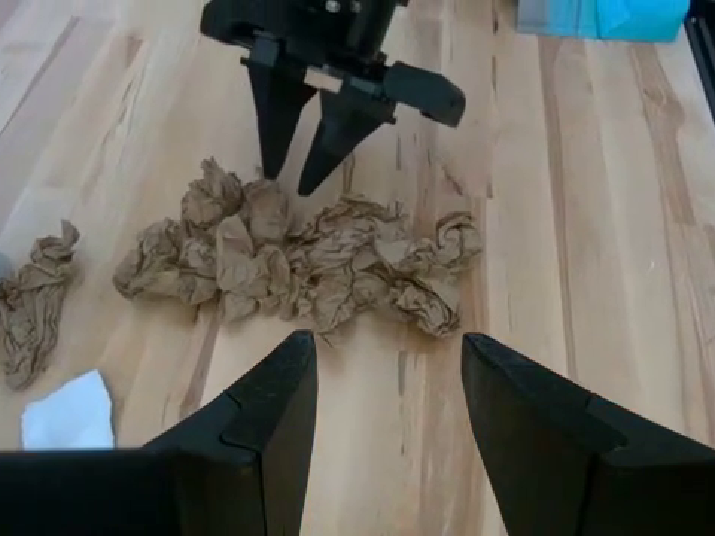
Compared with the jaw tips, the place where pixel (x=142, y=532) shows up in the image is lower.
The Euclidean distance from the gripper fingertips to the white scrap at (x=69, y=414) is 25cm.
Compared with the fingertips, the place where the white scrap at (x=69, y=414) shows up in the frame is lower.
